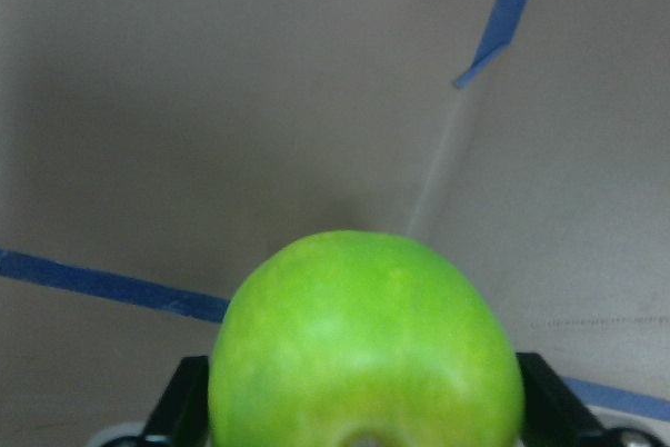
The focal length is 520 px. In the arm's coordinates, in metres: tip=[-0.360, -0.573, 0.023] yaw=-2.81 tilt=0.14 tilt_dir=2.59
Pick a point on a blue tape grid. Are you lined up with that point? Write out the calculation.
Blue tape grid: at (506, 7)
Going straight down, the gripper lands at: (345, 323)
Error right in the picture ≈ 0.053 m
Error up in the picture ≈ 0.109 m
Picture right, in the arm's axes = (cos(yaw), sin(yaw)) = (cos(-2.81), sin(-2.81)) = (-0.946, -0.326)
Picture up, in the arm's axes = (-sin(yaw), cos(yaw)) = (0.326, -0.946)
Move = error right × picture right + error up × picture up = 0.053 × (-0.946, -0.326) + 0.109 × (0.326, -0.946) = (-0.015, -0.120) m
Target = tip + move = (-0.360, -0.573) + (-0.015, -0.120) = (-0.375, -0.693) m
Length of the move = √((-0.015)² + (-0.120)²) = 0.121 m
Lined up (within 0.02 m)? 0.121 ≥ 0.02, so no
